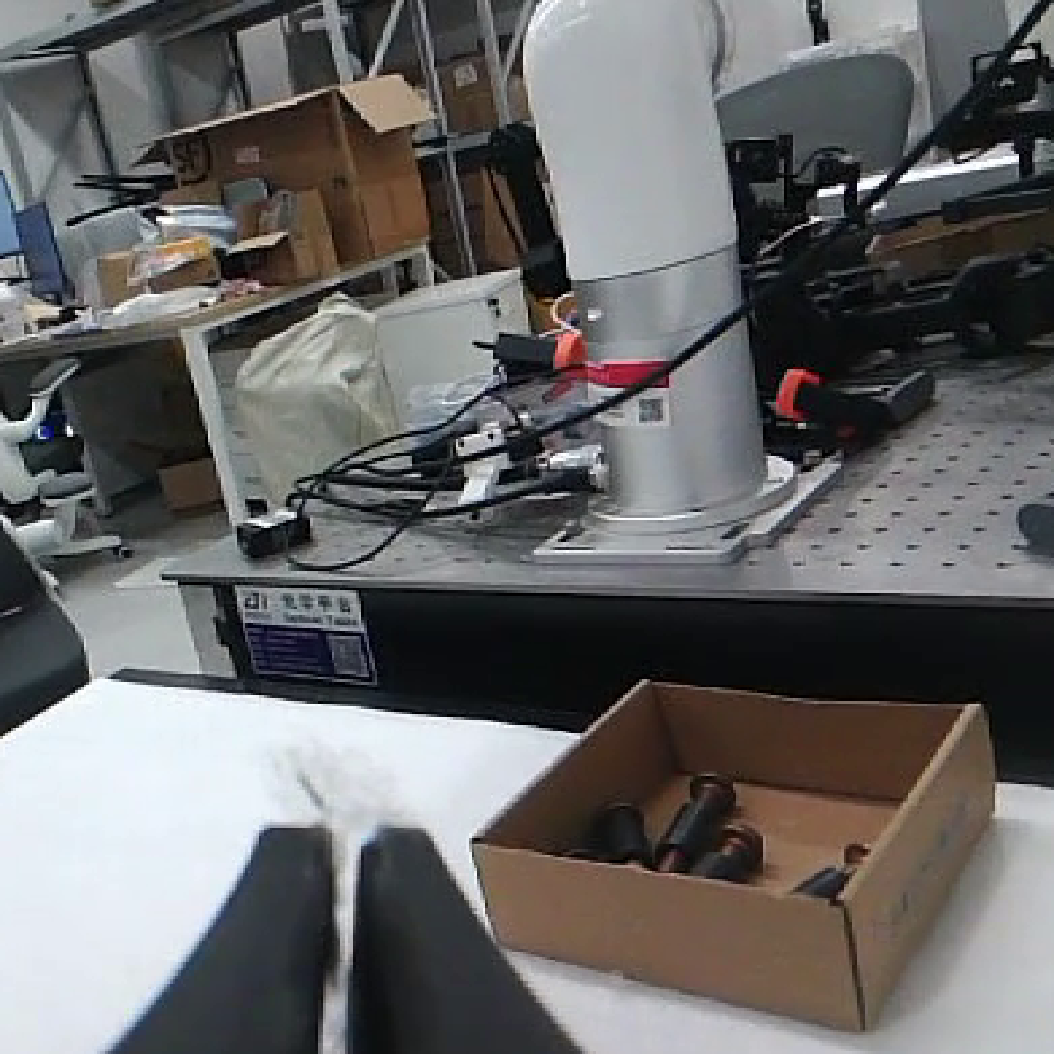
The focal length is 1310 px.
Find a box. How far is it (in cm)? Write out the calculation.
Position in the image: (699, 939)
Edges: (478, 838), (957, 871)
Size in the image = √((957 − 478)² + (871 − 838)²) = 480 px
True size ≈ 17.9 cm
Distance from the camera = focal length × true size ÷ size in the image = 1310 × 17.9 ÷ 480 = 48.9 cm
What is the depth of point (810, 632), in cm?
66.7
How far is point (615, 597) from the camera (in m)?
0.735
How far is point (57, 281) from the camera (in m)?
4.716
